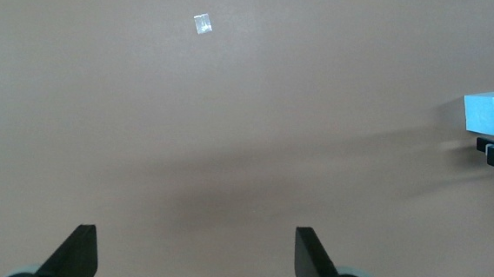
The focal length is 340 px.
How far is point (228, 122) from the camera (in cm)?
57.4
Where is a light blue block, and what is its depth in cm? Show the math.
Pixel: (479, 104)
Edges: (479, 94), (479, 132)
Size in the image = 132 - 94 = 38 px
Real size ≈ 6.4 cm
Distance = focal length * real size / size in the image = 340 * 6.4 / 38 = 57.3 cm
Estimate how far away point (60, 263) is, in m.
0.118
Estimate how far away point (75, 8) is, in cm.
56.0
